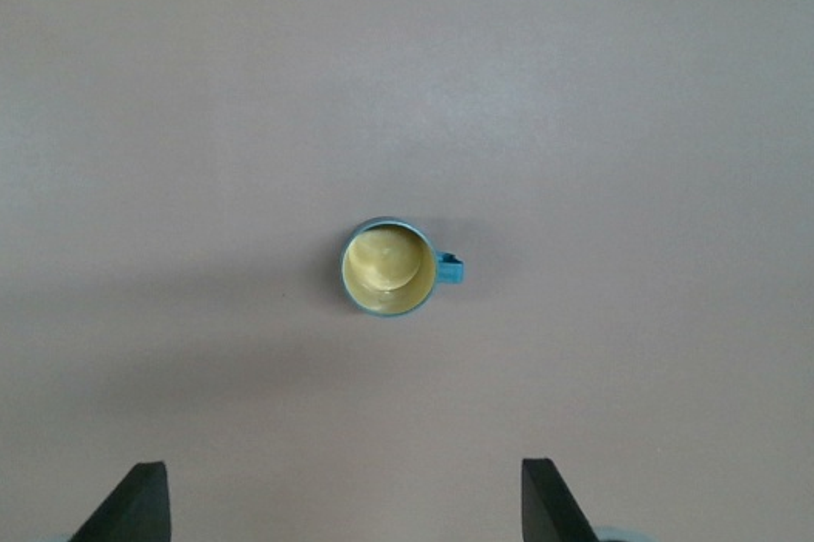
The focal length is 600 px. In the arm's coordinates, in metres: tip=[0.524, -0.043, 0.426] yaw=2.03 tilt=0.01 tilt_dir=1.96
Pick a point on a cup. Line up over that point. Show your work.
Cup: pixel (393, 267)
Going straight down, the gripper lands at: (366, 260)
Error right in the picture ≈ 0.026 m
Error up in the picture ≈ -0.007 m
Picture right, in the arm's axes = (cos(yaw), sin(yaw)) = (cos(2.03), sin(2.03)) = (-0.443, 0.896)
Picture up, in the arm's axes = (-sin(yaw), cos(yaw)) = (-0.896, -0.443)
Move = error right * picture right + error up * picture up = 0.026 * (-0.443, 0.896) + (-0.007) * (-0.896, -0.443) = (-0.005, 0.026) m
New position = tip + move = (0.524, -0.043) + (-0.005, 0.026) = (0.519, -0.017) m
Distance to move = sqrt((-0.005)^2 + 0.026^2) = 0.026 m
Lined up already (within 0.02 m)? 0.026 >= 0.02, so no
